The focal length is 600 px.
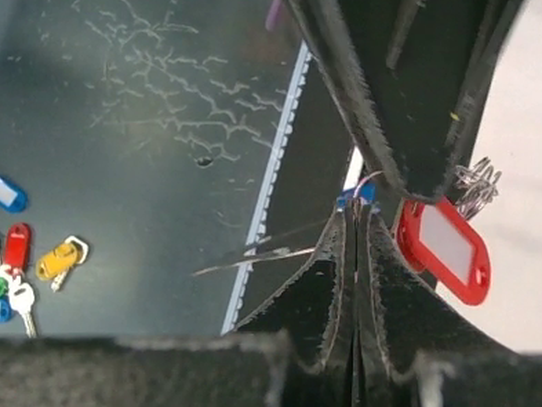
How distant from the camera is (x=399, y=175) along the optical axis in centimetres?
14.3

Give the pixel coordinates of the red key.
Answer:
(446, 251)

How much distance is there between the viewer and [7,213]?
60.6 centimetres

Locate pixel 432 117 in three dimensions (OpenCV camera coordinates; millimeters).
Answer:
(39, -21, 140)

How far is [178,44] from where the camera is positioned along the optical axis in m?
0.551

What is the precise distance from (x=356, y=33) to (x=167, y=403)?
4.44 inches

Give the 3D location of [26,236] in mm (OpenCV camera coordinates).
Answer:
(-223, 29, 596)

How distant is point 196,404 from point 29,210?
23.86 inches

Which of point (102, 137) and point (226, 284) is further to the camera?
point (102, 137)

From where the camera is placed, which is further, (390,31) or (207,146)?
(207,146)

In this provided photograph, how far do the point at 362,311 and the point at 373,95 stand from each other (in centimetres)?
6.4

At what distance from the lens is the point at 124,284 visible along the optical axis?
1.837ft

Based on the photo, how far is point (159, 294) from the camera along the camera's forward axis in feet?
1.798

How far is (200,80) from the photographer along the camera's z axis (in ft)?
1.777

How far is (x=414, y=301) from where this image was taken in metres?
0.090

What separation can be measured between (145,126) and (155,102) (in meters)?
0.023

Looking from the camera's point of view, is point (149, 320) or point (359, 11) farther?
point (149, 320)

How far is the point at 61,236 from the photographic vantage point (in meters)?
0.585
